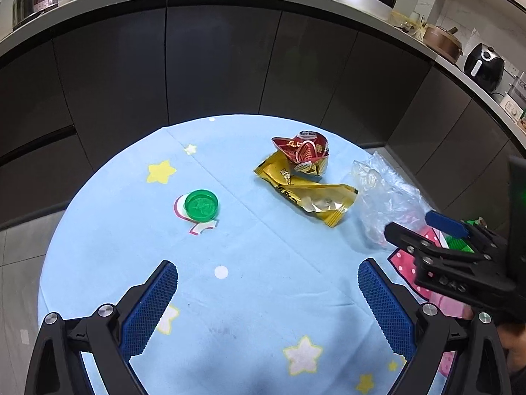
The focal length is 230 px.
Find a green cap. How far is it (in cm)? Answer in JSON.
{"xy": [202, 202], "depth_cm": 24.4}
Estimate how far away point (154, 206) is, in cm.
23.1
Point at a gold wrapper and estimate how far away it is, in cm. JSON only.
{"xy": [329, 202], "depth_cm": 26.0}
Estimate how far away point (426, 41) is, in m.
0.887
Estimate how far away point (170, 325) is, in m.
0.166
